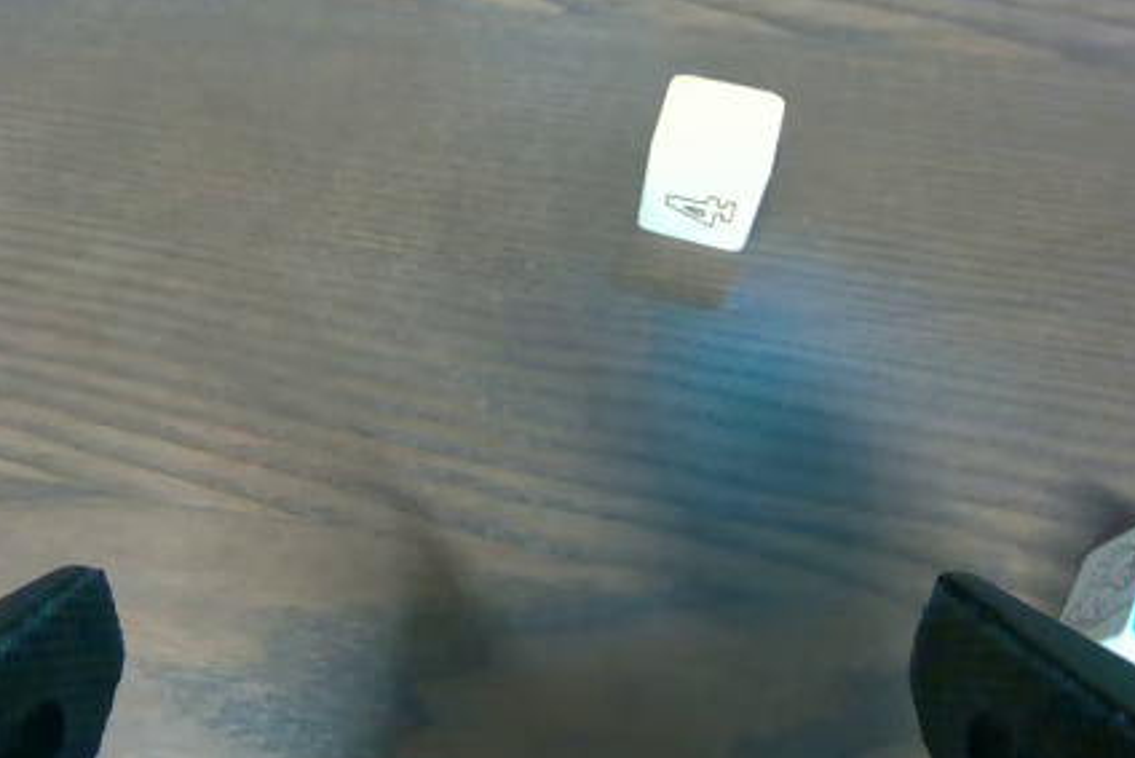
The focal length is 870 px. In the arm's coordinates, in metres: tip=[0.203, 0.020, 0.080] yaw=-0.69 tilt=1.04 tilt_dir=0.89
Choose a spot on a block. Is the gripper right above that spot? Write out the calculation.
Block: pixel (721, 121)
Spot straight below the gripper: (505, 733)
Offset right in the image ≈ 0.052 m
Offset up in the image ≈ 0.134 m
Image right, in the arm's axes = (cos(yaw), sin(yaw)) = (cos(-0.69), sin(-0.69)) = (0.771, -0.637)
Image up, in the arm's axes = (-sin(yaw), cos(yaw)) = (0.637, 0.771)
Move = offset right · image right + offset up · image up = 0.052 · (0.771, -0.637) + 0.134 · (0.637, 0.771) = (0.125, 0.070) m
New position = tip + move = (0.203, 0.020) + (0.125, 0.070) = (0.328, 0.090) m
Distance to move = √(0.125² + 0.070²) = 0.143 m
Lined up (within 0.02 m)? 0.143 ≥ 0.02, so no
